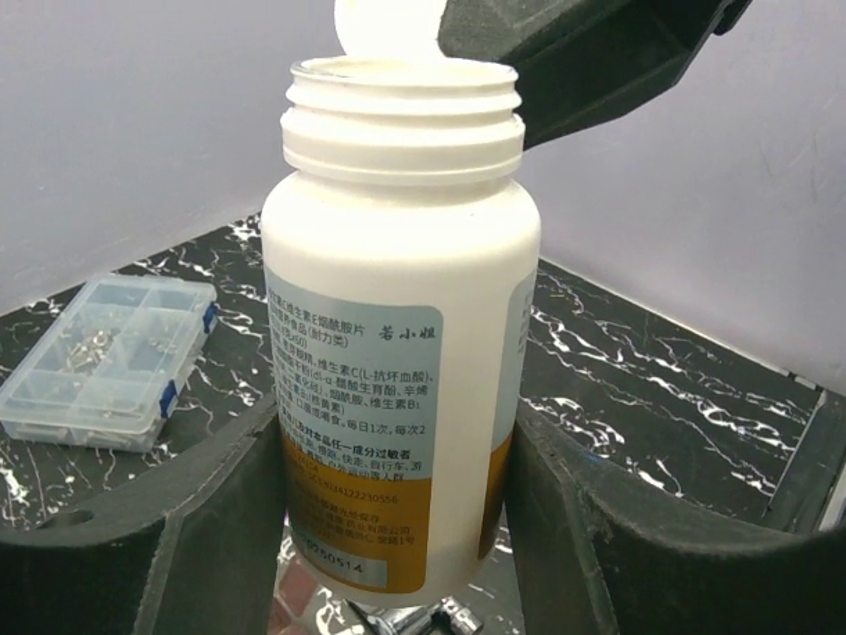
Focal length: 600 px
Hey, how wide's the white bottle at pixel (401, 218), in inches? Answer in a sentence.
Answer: A grasp on the white bottle at pixel (401, 218) requires a jaw opening of about 1.8 inches.
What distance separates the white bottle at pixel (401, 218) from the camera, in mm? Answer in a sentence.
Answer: The white bottle at pixel (401, 218) appears at a camera distance of 89 millimetres.
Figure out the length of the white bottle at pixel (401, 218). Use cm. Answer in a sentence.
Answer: Lengthwise, the white bottle at pixel (401, 218) comes in at around 9.9 centimetres.
